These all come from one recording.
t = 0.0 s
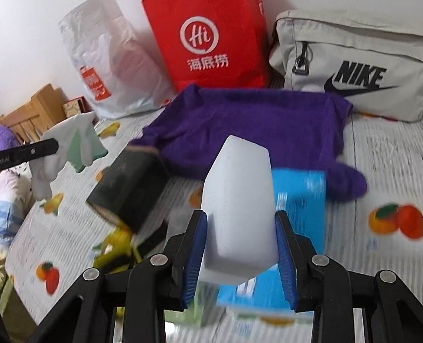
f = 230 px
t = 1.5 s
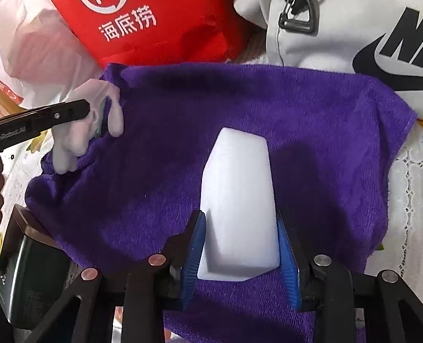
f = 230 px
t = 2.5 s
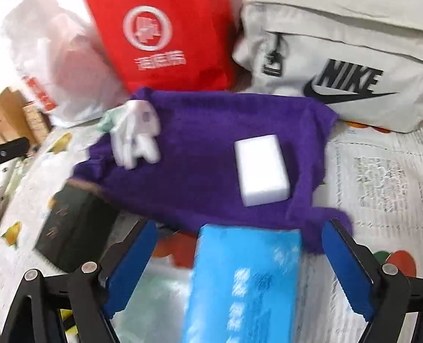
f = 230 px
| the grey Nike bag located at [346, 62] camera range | 23.5 cm |
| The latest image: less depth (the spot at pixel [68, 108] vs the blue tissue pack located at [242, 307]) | the blue tissue pack located at [242, 307] |
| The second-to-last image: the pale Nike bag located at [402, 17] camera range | 8.3 cm |
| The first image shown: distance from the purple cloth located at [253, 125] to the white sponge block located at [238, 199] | 30.2 cm |
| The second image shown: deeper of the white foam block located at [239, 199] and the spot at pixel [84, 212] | the spot at pixel [84, 212] |
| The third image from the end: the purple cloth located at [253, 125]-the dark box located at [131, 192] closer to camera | the dark box |
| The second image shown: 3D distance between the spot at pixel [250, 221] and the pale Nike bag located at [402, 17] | 16.3 cm |
